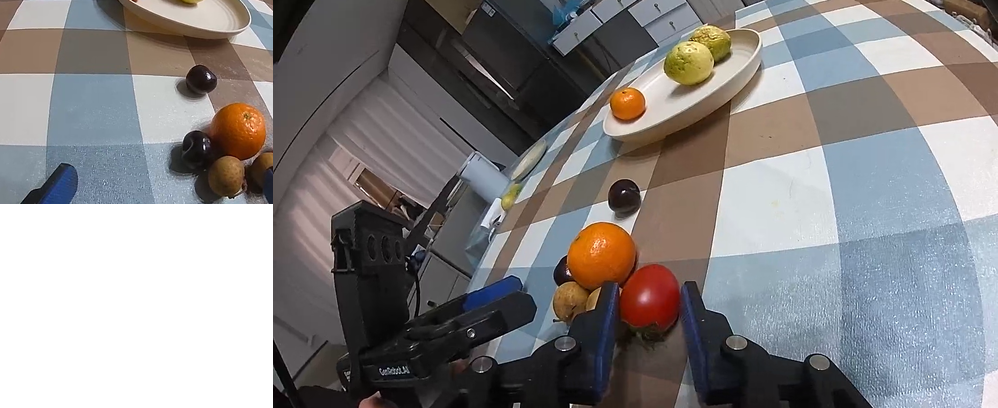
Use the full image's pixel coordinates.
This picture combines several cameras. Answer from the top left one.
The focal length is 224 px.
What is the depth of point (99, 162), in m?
0.13
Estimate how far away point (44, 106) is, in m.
0.14
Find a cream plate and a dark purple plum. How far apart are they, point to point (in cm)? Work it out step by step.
Cream plate: pixel (212, 20), depth ~ 28.8 cm
Dark purple plum: pixel (201, 84), depth ~ 18.4 cm
Gap across the image ~ 10.3 cm
Depth gap = 28.8 - 18.4 = 10.4 cm
Total distance = sqrt(gap across the image**2 + depth gap**2) = sqrt(10.3**2 + 10.4**2) = 14.6 cm
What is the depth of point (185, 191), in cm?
13.8
